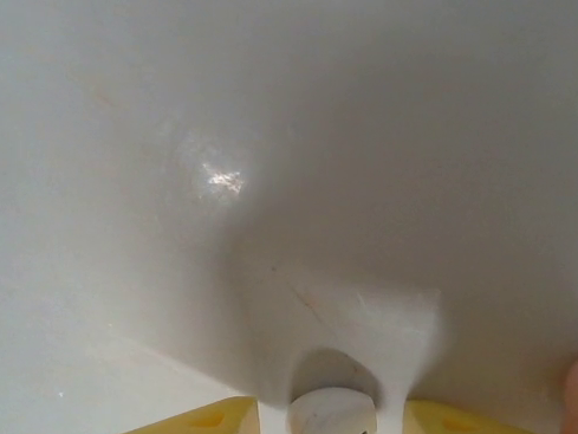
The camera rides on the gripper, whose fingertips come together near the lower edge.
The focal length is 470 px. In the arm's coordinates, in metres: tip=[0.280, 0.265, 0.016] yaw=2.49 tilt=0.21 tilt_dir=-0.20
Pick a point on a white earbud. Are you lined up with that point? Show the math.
White earbud: pixel (332, 419)
Where the gripper would land: (332, 419)
Offset right in the image ≈ 0.001 m
Offset up in the image ≈ 0.010 m
Image right, in the arm's axes = (cos(yaw), sin(yaw)) = (cos(2.49), sin(2.49)) = (-0.795, 0.606)
Image up, in the arm's axes = (-sin(yaw), cos(yaw)) = (-0.606, -0.795)
Move = offset right * image right + offset up * image up = 0.001 * (-0.795, 0.606) + 0.010 * (-0.606, -0.795) = (-0.007, -0.007) m
Goal = tip + move = (0.280, 0.265) + (-0.007, -0.007) = (0.273, 0.258) m
Length of the move = sqrt((-0.007)^2 + (-0.007)^2) = 0.010 m
Lined up (within 0.02 m)? 0.010 < 0.02, so yes
